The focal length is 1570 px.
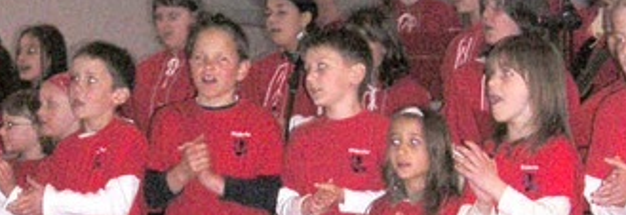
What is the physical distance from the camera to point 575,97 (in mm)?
5445

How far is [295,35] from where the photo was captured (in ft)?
23.5

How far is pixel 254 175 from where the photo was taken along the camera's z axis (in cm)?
548

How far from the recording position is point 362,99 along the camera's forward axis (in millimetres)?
5959

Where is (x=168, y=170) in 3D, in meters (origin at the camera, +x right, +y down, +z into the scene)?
(-0.50, 0.22, 5.51)

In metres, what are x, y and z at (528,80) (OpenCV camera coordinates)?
(0.66, -0.08, 4.79)

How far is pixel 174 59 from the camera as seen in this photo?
7022mm

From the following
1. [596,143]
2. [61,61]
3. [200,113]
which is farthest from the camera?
[61,61]

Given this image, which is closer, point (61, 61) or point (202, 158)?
point (202, 158)

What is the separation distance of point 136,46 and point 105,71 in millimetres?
5570

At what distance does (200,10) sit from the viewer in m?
7.11

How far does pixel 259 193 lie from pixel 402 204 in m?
0.57

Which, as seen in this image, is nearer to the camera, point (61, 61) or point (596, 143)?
point (596, 143)

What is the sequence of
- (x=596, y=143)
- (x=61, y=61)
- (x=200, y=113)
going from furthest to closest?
(x=61, y=61), (x=200, y=113), (x=596, y=143)

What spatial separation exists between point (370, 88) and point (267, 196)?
1185 mm

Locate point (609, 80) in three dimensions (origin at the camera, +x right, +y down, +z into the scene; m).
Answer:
(1.16, -0.10, 6.10)

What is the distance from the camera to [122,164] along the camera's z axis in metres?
5.45

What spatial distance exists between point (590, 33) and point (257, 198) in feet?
5.82

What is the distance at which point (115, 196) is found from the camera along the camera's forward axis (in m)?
5.37

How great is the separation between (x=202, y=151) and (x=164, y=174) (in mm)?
355

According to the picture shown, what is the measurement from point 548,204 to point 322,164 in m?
0.98

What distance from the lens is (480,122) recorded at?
5659 mm

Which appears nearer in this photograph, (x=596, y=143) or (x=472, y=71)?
(x=596, y=143)
